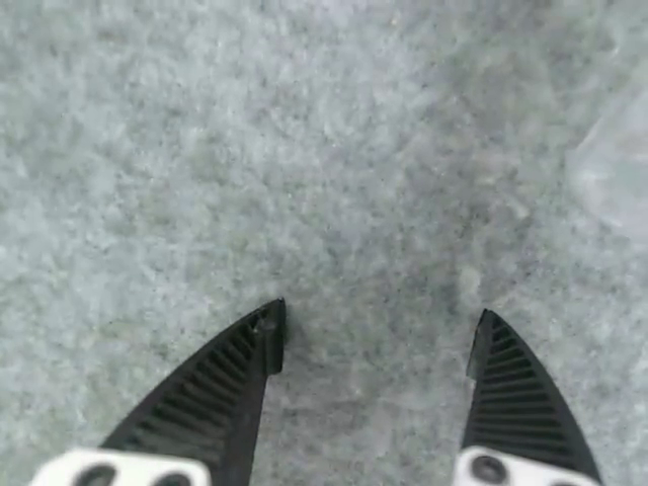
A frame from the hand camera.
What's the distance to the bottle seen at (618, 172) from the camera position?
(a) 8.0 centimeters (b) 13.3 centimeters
b
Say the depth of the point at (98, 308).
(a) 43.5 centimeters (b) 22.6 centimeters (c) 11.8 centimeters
c
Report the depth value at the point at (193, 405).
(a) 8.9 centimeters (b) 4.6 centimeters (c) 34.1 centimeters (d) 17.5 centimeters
a
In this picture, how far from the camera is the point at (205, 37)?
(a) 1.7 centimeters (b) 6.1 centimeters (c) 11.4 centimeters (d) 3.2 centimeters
c
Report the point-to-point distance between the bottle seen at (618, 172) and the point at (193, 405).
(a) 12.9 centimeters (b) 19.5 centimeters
a
